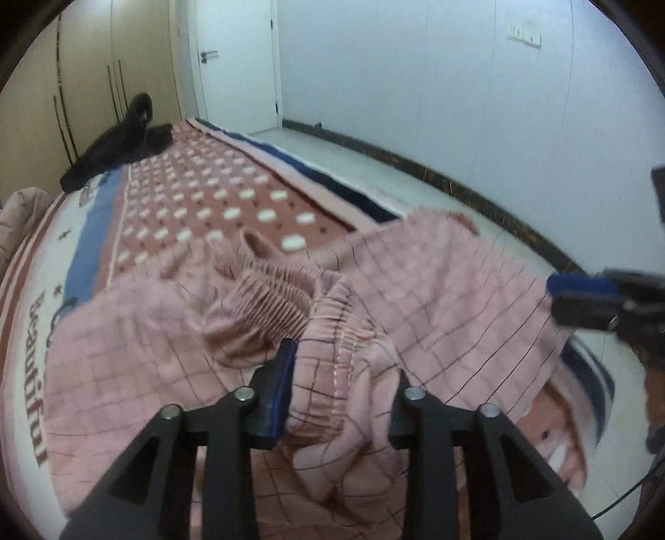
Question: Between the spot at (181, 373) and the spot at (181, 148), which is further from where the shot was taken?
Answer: spot at (181, 148)

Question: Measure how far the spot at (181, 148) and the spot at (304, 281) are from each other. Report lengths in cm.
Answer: 62.7

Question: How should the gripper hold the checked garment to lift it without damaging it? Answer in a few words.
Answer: Pinch a fabric fold gently

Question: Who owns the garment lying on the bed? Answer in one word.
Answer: Unknown

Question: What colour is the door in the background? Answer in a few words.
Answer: White

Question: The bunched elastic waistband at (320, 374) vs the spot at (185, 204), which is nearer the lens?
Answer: bunched elastic waistband at (320, 374)

